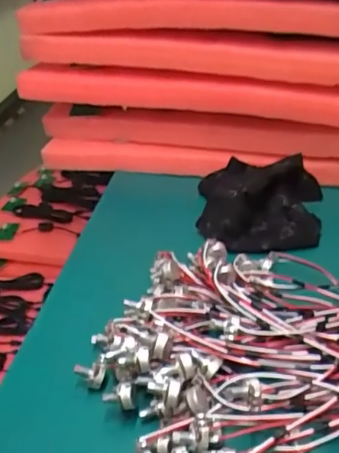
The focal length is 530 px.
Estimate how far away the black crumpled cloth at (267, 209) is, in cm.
51.9
